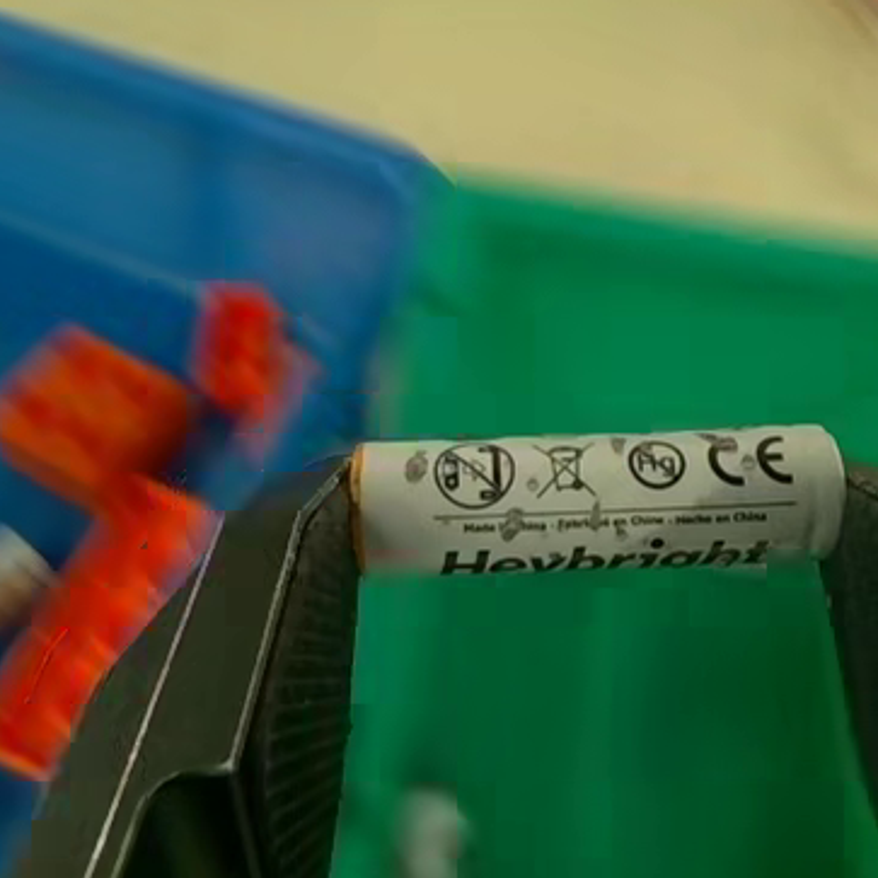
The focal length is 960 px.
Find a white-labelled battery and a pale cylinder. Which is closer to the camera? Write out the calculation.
White-labelled battery: at (596, 501), depth ≈ 9.1 cm
Pale cylinder: at (422, 871), depth ≈ 15.2 cm
Compare the depths: 9.1 < 15.2
Closer: white-labelled battery
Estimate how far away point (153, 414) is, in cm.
20.1
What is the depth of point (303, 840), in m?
0.067
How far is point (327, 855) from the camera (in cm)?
7.3
